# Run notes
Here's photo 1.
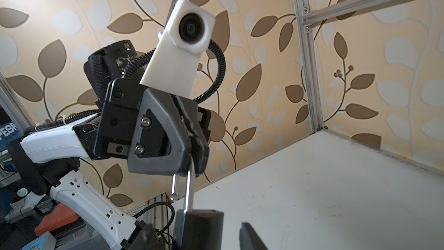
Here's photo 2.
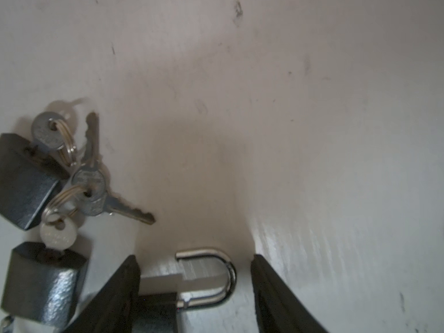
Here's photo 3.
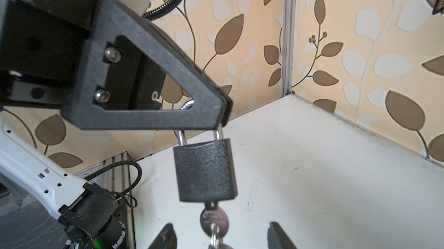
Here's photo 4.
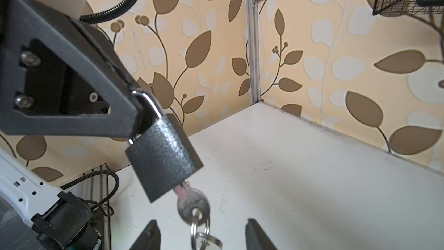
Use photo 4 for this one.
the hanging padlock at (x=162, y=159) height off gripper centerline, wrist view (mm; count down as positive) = -38
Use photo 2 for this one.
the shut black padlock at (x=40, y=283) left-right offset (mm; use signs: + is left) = +69
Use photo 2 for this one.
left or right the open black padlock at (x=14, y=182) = left
